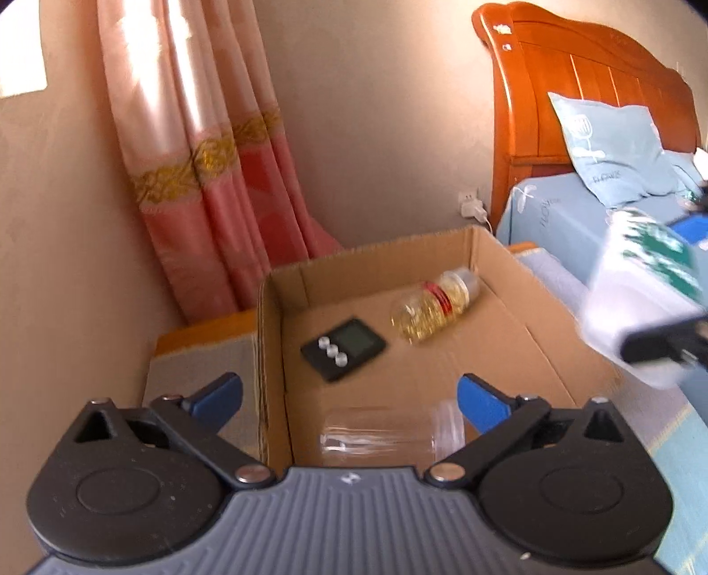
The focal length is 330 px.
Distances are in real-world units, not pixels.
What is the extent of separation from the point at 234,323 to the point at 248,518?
0.373m

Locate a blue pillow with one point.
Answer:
(616, 146)

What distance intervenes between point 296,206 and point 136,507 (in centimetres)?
71.5

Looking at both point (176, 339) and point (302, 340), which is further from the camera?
point (176, 339)

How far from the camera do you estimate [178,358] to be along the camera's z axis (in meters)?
0.349

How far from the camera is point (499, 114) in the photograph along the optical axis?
88.5cm

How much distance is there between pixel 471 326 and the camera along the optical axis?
12.89 inches

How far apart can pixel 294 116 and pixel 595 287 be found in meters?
0.956

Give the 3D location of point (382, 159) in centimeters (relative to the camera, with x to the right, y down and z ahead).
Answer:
(9.2, -41.7, 102.5)

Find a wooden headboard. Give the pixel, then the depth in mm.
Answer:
[576, 88], 820 mm

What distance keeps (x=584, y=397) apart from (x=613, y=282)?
16.7 cm

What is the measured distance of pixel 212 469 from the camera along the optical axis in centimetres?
6.0

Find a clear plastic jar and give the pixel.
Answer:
(392, 437)

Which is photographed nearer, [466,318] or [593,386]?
[593,386]

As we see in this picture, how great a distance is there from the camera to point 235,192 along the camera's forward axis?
431mm

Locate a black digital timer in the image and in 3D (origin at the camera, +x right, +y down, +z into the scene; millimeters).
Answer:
(344, 348), at (-9, 58, 310)

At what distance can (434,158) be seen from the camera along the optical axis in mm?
1064

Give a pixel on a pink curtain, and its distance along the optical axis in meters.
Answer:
[207,177], 0.392 meters

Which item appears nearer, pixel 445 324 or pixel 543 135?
pixel 445 324

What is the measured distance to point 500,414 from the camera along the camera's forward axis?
9.9 cm

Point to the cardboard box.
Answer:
(272, 355)

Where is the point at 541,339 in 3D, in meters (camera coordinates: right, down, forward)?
(0.181, 0.049, 0.281)

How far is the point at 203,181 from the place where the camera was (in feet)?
1.296
